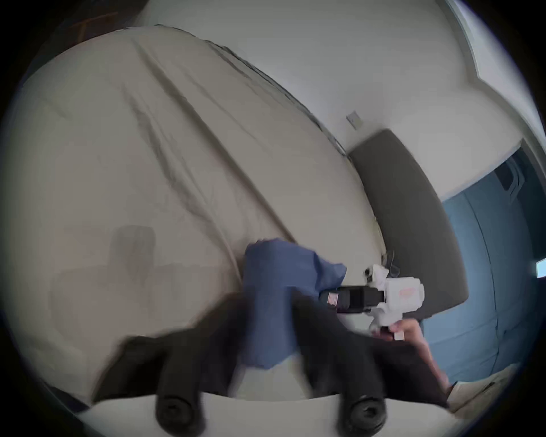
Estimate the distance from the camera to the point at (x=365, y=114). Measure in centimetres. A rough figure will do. 107 cm.
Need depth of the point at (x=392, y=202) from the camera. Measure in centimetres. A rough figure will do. 95 cm.
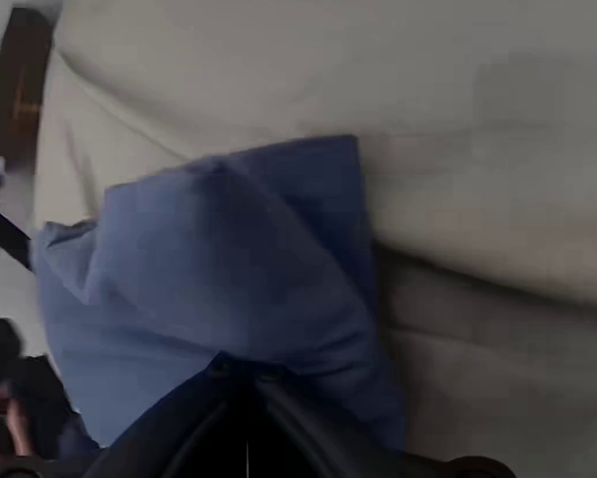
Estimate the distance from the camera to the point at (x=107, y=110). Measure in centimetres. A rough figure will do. 25 cm.
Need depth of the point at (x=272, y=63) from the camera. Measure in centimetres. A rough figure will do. 12 cm.
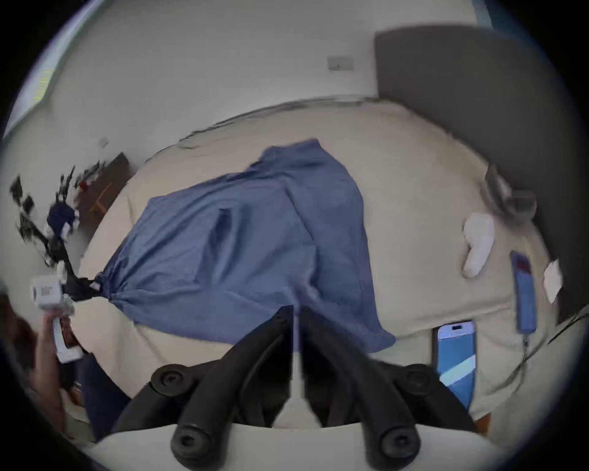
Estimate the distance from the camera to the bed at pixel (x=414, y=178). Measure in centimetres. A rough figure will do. 31 cm.
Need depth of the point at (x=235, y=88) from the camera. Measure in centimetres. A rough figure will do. 86 cm.
